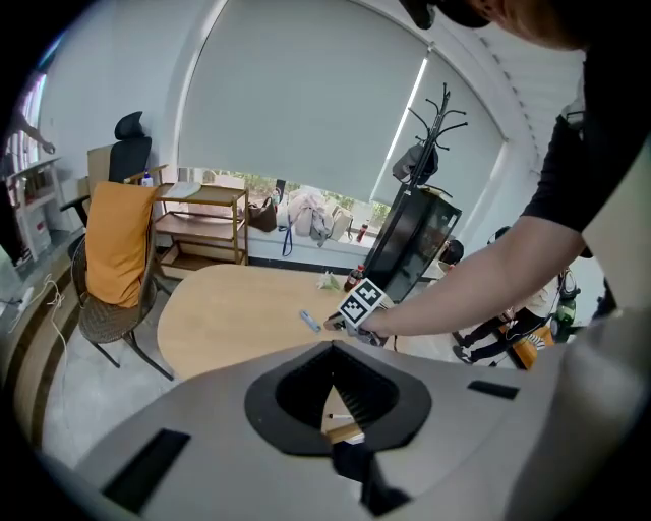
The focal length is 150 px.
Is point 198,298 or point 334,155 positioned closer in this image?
point 198,298

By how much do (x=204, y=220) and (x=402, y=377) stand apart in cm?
130.9

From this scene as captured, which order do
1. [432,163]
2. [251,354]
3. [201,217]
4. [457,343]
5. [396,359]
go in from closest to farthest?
[396,359] → [251,354] → [432,163] → [201,217] → [457,343]

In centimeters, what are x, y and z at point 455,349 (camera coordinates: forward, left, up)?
(117.5, -128.8, -88.4)

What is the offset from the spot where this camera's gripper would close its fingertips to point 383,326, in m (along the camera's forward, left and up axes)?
(0.205, -0.115, -0.087)

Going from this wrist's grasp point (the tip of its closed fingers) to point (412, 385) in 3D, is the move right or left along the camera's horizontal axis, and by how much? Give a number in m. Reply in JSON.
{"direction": "right", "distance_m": 0.029}

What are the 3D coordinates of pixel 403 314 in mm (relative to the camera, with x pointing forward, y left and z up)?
(289, -154, -108)

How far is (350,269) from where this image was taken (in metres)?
1.615

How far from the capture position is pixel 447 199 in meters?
0.954

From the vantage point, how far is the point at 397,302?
1.488m

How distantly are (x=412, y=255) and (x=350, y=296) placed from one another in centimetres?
100.3

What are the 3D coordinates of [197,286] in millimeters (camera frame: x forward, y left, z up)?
(498, 514, -94)

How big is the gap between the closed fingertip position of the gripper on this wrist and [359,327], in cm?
26.4

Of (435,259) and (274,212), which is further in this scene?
(435,259)

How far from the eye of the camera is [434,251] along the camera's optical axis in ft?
3.792

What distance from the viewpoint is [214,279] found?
0.555m

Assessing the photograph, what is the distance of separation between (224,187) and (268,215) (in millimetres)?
362

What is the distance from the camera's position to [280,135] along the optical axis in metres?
0.938

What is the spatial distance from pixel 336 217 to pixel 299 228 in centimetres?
33.0

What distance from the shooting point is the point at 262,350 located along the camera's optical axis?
0.411 meters

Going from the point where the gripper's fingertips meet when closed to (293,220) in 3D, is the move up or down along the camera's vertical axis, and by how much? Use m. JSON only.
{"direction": "up", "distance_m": 0.402}

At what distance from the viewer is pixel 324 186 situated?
1.250m

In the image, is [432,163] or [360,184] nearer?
[432,163]

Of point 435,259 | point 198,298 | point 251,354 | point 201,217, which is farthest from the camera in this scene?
point 435,259

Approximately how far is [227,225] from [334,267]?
1019 mm

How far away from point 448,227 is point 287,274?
1.233m

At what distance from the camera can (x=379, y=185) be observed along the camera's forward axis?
134.8 centimetres
